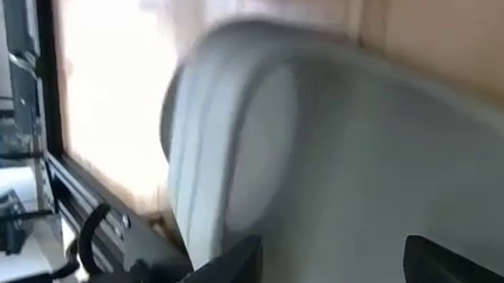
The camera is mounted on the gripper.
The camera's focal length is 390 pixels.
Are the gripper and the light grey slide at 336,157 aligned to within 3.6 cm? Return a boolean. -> True
